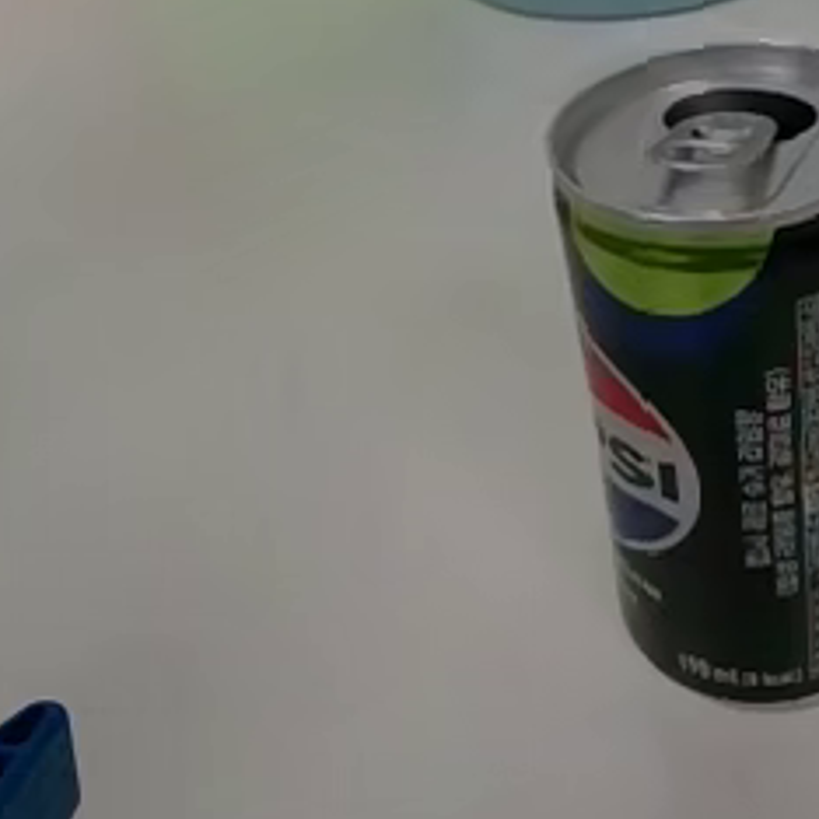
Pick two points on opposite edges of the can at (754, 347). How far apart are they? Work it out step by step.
True size ~ 11.2 cm
Endpoints: (714, 46), (801, 698)
Size in the image = sqrt((801 - 714)**2 + (698 - 46)**2) = 658 px
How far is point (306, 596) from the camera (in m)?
0.277
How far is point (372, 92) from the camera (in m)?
0.453
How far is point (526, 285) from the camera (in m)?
0.354
